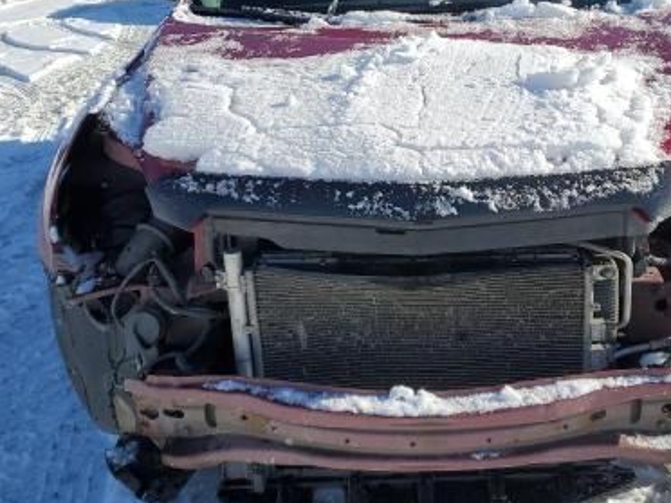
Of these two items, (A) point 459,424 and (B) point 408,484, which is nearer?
(A) point 459,424

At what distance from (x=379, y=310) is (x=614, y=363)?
2.05 feet

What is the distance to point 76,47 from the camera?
9.63 meters

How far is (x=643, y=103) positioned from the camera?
2.35 metres

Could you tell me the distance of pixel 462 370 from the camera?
91.0 inches

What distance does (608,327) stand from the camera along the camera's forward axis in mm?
2261

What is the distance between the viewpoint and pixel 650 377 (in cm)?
206

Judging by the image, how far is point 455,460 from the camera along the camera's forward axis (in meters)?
2.11

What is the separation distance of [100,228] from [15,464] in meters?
0.88

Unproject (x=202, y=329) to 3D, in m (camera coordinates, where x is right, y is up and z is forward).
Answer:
(-0.36, -0.21, 2.52)

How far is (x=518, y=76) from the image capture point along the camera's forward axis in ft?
8.32

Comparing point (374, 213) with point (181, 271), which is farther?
point (181, 271)

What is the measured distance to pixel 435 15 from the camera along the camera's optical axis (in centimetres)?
321

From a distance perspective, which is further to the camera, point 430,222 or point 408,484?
point 408,484

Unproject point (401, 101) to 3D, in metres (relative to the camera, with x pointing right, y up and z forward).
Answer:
(0.18, 0.40, 2.43)

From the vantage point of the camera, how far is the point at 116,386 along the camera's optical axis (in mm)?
2416

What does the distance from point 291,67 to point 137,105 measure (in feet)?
1.51

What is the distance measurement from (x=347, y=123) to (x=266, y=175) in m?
0.28

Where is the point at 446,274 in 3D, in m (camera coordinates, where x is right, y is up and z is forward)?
(0.27, -0.06, 2.22)

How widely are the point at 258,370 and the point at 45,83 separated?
20.9ft

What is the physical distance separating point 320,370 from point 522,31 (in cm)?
134
